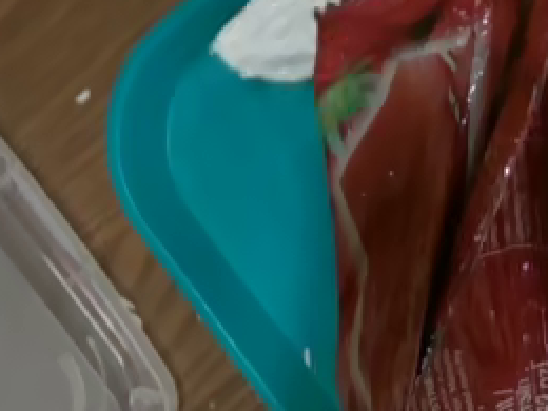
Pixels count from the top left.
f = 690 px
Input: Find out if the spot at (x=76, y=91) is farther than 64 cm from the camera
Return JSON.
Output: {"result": false}
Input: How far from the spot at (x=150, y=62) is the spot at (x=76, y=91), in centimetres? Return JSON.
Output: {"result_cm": 4.4}
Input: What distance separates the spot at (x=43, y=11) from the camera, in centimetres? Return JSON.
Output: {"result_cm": 27.3}
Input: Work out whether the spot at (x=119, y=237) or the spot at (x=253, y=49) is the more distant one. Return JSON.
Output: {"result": "spot at (x=119, y=237)"}
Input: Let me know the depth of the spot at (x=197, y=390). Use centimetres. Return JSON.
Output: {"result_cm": 27.8}
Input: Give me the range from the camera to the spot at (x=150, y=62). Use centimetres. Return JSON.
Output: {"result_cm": 24.4}
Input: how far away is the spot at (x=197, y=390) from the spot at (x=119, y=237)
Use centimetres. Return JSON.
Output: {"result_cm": 6.8}
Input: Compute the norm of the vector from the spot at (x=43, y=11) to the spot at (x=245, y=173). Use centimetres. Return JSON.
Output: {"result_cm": 9.7}
